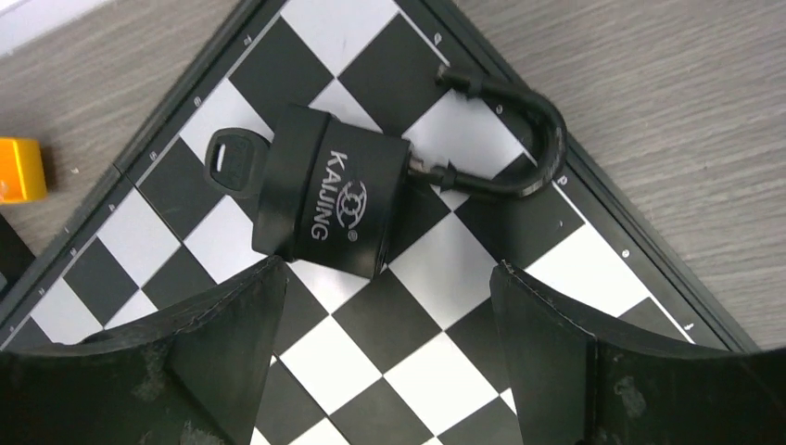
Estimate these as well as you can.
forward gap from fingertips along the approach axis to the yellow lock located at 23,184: 0.058 m
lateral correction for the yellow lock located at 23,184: 0.183 m to the left
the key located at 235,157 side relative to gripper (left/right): left
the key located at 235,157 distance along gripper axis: 0.048 m
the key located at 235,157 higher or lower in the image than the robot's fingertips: higher
